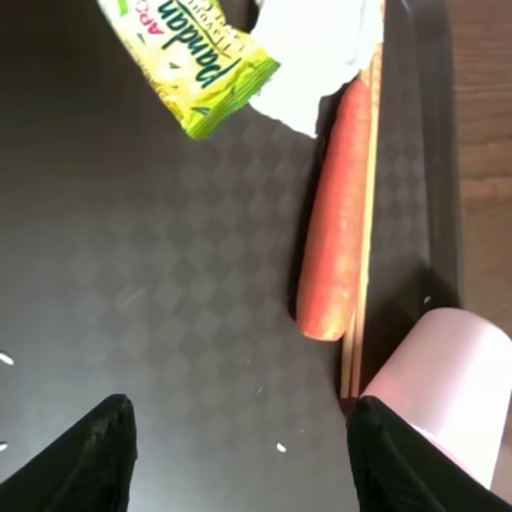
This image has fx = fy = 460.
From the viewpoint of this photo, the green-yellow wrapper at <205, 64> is 20.9 centimetres away.
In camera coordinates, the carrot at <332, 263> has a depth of 23.2 centimetres.
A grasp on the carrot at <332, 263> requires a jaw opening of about 2.7 centimetres.
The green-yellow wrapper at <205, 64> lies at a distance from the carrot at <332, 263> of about 11.2 centimetres.
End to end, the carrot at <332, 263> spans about 13.7 centimetres.
